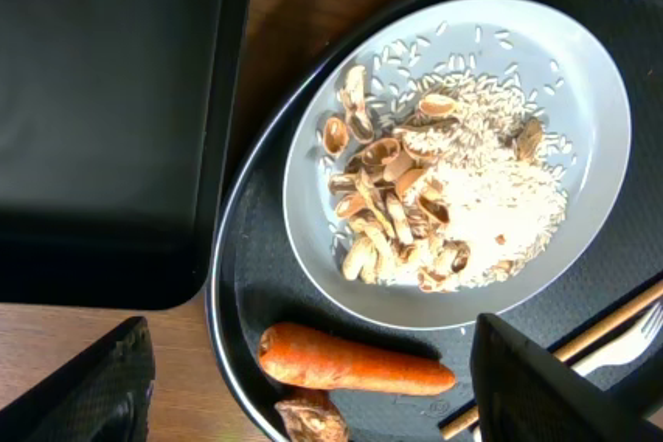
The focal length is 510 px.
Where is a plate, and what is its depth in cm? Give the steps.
Position in the image: (499, 37)
Edges: (317, 285), (596, 40)
Span in pixels = sqrt((596 - 317)**2 + (285 - 40)**2) = 371 px
Physical span ~ 18.7 cm
Distance = focal length * physical span / span in pixels = 510 * 18.7 / 371 = 25.7 cm
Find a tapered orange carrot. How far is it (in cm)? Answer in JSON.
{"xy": [309, 359], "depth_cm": 28.3}
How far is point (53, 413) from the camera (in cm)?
6.1
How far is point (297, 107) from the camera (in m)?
0.232
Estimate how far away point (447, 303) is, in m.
0.301
